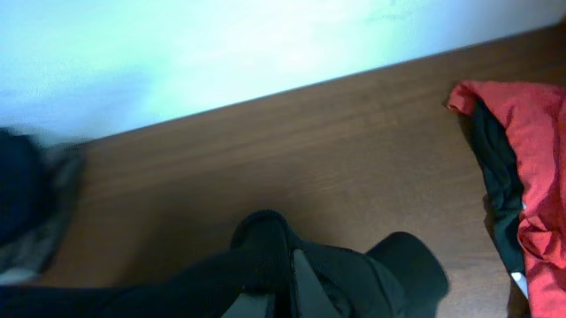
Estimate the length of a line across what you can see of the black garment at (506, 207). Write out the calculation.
True size ≈ 29.3 cm
Opposite edges: (482, 101), (522, 272)
Apparent size = sqrt((522 - 482)^2 + (272 - 101)^2) = 176 px
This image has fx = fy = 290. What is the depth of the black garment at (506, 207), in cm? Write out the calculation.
Distance from the camera = focal length * true size / apparent size = 290 * 29.3 / 176 = 48.3 cm
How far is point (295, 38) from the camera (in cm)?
51.9
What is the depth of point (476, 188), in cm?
49.2
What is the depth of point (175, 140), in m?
0.620
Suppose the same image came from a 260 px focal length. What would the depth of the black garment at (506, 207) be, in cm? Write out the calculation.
Distance from the camera = focal length * true size / apparent size = 260 * 29.3 / 176 = 43.3 cm
